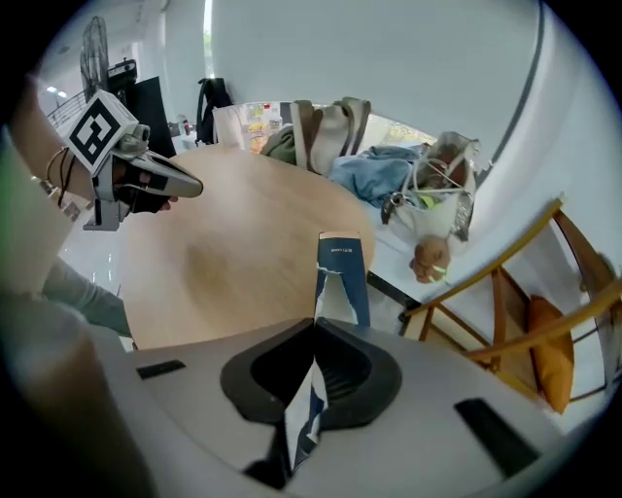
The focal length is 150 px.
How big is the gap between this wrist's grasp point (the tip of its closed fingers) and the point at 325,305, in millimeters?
18

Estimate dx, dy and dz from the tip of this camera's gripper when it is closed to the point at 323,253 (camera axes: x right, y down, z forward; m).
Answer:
(0.014, -0.049, 0.020)

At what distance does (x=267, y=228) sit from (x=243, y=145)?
0.738 metres

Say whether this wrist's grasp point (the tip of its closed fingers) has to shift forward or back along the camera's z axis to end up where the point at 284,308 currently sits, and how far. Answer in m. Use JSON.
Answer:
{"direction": "forward", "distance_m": 0.060}

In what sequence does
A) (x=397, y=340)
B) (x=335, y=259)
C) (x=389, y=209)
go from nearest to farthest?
(x=397, y=340), (x=335, y=259), (x=389, y=209)

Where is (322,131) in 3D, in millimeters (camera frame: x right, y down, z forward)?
(23, -366, 390)

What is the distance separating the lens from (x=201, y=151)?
510 mm

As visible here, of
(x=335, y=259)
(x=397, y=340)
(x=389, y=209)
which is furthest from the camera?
(x=389, y=209)

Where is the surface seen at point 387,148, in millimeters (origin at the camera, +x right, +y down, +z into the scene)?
(206, -285, 346)

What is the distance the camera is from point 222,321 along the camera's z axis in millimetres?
148

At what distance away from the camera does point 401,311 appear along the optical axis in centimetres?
60.9

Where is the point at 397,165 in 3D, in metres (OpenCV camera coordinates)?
(0.228, -0.230, 0.346)

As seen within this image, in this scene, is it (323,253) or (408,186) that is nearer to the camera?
(323,253)

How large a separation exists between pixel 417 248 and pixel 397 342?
0.297 m

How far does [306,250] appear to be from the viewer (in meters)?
0.221

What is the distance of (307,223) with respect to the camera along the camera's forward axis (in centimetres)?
25.6

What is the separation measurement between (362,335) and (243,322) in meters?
0.138

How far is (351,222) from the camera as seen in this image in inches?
10.50

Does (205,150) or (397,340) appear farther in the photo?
(205,150)

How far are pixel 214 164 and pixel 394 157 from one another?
572 millimetres

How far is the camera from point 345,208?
11.42 inches

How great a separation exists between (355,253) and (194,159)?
2.378ft

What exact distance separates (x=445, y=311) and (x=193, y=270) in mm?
772

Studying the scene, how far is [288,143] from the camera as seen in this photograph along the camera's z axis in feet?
1.443

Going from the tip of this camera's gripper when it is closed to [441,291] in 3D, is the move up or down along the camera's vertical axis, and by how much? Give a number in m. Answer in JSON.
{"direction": "down", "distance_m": 0.104}

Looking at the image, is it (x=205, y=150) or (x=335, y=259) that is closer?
(x=335, y=259)

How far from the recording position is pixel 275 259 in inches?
8.14
